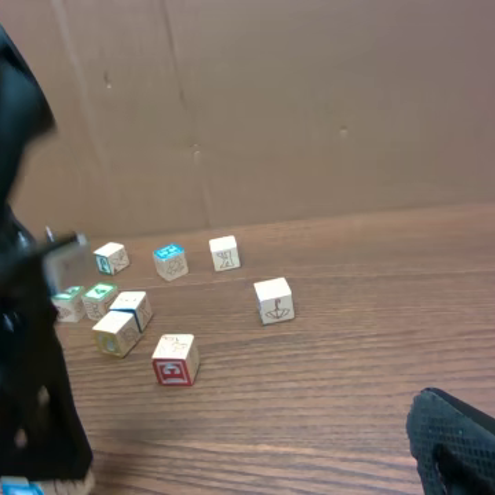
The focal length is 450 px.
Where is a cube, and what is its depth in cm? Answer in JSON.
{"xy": [175, 358], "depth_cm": 35.9}
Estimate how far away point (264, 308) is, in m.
0.414
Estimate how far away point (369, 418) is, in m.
0.304
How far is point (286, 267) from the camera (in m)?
0.510
